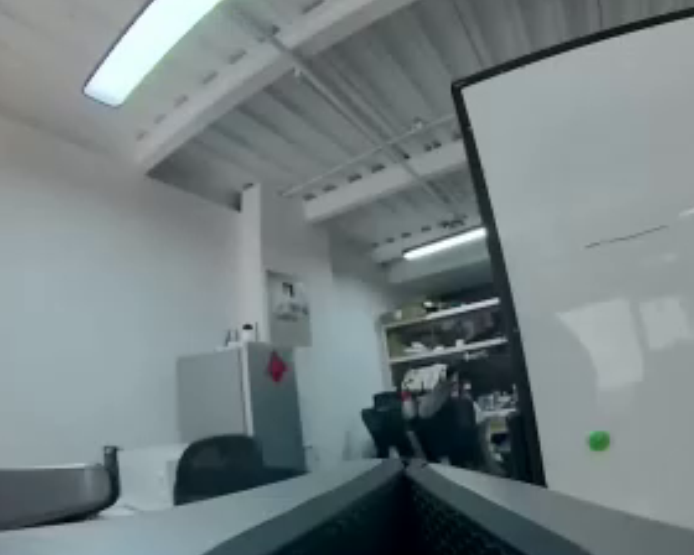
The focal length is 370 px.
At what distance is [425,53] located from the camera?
212.3 cm

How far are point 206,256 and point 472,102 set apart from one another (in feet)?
9.315

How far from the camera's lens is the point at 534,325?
0.516 metres

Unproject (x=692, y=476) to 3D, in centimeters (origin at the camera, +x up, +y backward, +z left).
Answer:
(-28.1, -34.8, -45.8)

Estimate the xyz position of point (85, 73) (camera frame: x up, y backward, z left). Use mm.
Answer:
(1222, -1952, 1639)

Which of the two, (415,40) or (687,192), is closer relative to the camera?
(687,192)

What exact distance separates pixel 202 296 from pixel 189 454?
1.988 m

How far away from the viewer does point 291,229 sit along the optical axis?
3.667 m

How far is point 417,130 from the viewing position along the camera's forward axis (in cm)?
281.2

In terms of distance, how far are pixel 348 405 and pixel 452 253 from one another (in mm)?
2155

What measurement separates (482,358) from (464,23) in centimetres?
317.2

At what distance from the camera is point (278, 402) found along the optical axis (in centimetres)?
242.2

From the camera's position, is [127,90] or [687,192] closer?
[687,192]

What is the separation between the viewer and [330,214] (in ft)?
12.212

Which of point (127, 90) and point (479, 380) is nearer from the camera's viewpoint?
point (127, 90)

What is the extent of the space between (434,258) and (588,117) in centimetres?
409.2

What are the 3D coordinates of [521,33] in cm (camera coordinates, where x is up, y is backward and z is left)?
(154.2, -193.0, -104.9)

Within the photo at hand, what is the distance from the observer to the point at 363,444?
12.262 ft

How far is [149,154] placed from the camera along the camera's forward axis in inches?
99.90

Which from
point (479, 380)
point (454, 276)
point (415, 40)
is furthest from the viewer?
point (454, 276)

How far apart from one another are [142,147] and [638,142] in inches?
119.66

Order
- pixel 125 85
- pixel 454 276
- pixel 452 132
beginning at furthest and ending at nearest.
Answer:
pixel 454 276, pixel 452 132, pixel 125 85

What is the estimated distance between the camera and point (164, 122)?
247.8cm
